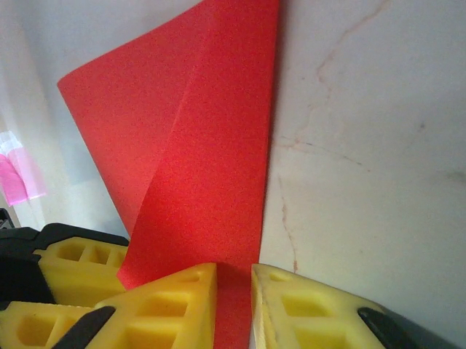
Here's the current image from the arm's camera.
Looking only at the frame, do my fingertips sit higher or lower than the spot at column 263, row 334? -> Higher
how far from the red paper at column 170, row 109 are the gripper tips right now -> Around 58 mm
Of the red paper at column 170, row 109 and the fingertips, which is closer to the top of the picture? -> The red paper at column 170, row 109
